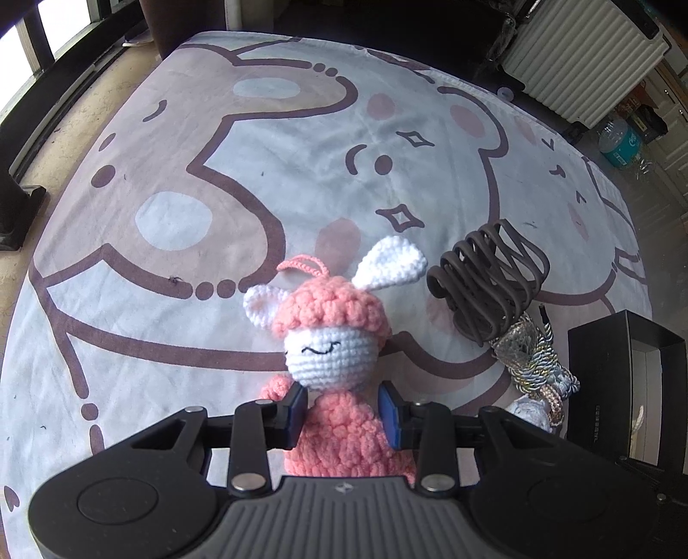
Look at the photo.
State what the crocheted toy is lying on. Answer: The crocheted toy is lying on a cloth-covered table.
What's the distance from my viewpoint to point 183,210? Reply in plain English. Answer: 20.0 centimetres.
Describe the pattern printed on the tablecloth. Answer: Cartoon animals with thick outlines
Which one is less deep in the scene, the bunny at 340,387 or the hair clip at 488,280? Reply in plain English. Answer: It looks like the bunny is nearer.
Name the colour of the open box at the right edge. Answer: The open box is black.
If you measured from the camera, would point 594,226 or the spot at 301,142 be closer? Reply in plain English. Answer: Closer: the spot at 301,142
